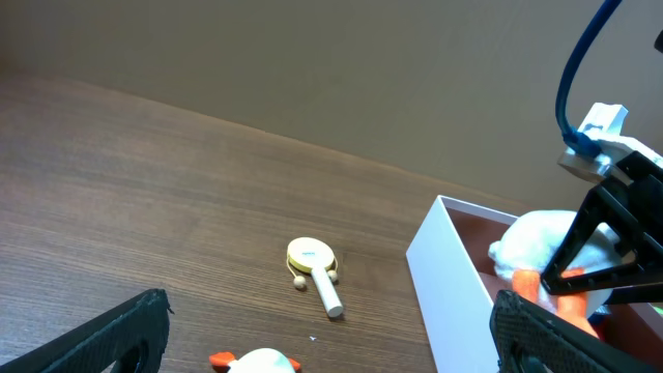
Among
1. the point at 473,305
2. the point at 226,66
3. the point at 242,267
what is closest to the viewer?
the point at 473,305

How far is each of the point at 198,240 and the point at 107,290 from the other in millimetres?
89

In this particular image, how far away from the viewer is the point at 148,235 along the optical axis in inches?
12.54

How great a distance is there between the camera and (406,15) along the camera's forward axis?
1.657 ft

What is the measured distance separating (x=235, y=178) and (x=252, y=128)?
0.171 m

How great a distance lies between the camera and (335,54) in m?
0.533

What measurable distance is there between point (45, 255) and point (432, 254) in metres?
0.342

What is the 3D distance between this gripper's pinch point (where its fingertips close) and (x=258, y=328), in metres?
0.203

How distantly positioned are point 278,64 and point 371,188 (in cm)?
24.8

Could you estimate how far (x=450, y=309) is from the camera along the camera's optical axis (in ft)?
0.942

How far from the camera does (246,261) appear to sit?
329mm

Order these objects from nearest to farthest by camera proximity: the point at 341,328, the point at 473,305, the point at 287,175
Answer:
the point at 473,305
the point at 341,328
the point at 287,175

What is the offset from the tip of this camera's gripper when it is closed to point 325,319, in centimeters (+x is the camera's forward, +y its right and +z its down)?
(20.3, -0.6, 8.4)

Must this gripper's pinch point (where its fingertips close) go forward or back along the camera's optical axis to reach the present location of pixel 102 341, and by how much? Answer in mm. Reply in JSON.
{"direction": "back", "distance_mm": 27}

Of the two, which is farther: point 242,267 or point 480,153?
point 480,153

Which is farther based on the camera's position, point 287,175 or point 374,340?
point 287,175

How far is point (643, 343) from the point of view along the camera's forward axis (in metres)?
0.306

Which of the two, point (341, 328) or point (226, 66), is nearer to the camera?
point (341, 328)

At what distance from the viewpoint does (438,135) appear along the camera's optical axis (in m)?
0.606

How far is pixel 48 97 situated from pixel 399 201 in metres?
0.533

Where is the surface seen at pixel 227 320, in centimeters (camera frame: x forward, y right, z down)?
(26.9, -8.5, 10.7)

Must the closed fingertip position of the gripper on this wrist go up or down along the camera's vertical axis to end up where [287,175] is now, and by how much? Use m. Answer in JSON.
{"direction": "up", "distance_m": 0.051}

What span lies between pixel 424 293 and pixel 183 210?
26.8cm

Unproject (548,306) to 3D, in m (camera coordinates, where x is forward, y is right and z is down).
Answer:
(0.250, 0.161, 0.089)

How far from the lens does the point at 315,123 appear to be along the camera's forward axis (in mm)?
592

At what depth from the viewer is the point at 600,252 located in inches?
9.43

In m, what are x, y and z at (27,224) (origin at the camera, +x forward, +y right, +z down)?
(0.288, -0.265, 0.032)
